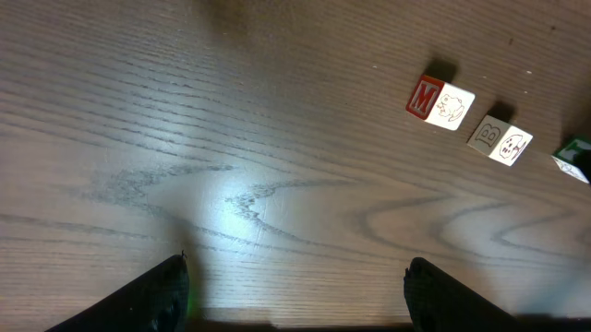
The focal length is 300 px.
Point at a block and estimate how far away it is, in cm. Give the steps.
Pixel: (440, 102)
Edges: (413, 92), (466, 114)
Apparent size = √((466 − 413)² + (114 − 92)²) = 57 px
Physical size ≈ 4.1 cm
Distance from the camera = focal length × physical size ÷ apparent size = 300 × 4.1 ÷ 57 = 21.6 cm
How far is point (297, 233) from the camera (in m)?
0.280
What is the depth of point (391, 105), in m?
0.240
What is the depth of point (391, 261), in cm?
32.8
